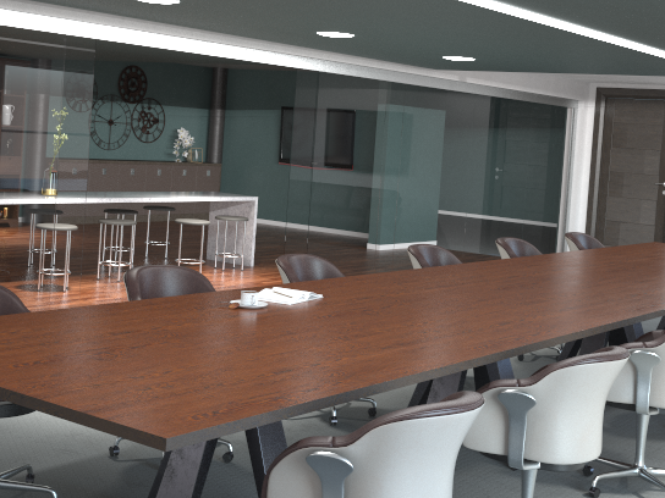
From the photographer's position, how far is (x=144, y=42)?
7097 mm

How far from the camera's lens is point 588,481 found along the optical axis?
15.2 ft

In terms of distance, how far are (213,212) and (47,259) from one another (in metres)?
4.47

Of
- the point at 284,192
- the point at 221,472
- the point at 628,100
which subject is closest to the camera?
the point at 221,472

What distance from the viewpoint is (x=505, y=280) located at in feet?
18.1

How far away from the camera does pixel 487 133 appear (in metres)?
10.9

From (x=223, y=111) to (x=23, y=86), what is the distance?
378 inches

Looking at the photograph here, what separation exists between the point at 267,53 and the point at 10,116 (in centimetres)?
231

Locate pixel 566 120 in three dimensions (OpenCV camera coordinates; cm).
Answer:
(271, -149, 1242)

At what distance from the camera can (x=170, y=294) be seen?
15.7 ft

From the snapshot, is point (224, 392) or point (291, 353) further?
point (291, 353)

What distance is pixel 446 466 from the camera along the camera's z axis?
9.01ft

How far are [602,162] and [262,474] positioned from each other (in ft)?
32.5

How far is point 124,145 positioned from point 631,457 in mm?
10917

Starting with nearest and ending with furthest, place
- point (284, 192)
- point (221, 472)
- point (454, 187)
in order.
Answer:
point (221, 472)
point (454, 187)
point (284, 192)

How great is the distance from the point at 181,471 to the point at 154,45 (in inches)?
169

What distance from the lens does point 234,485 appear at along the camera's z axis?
4.31 meters

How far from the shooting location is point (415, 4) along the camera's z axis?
16.7 ft

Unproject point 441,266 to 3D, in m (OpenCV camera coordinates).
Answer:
(0.60, 0.09, 5.92)

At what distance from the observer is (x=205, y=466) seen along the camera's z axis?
3.47 meters

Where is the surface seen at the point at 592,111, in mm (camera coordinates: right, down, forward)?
(3061, -1618, 12611)

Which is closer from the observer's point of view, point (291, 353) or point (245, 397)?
point (245, 397)

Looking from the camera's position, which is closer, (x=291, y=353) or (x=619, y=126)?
(x=291, y=353)
